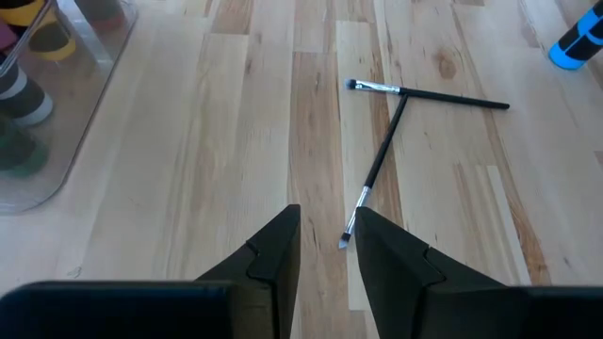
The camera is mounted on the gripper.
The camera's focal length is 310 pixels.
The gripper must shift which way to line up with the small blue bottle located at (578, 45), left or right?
right
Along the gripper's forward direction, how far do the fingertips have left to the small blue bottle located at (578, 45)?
0.220 m
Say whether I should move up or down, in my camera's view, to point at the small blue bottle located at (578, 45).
up
